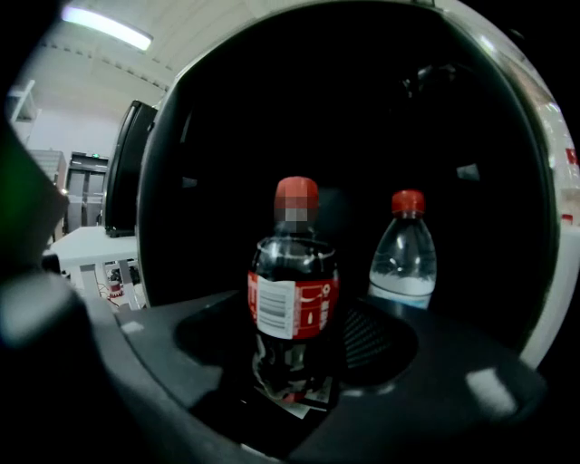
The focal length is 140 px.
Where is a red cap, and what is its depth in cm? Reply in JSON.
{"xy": [294, 192], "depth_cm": 8.4}
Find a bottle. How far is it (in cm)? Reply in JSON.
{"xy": [293, 275], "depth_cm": 6.5}
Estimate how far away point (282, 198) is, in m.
0.09
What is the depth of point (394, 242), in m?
0.10
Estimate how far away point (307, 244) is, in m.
0.08
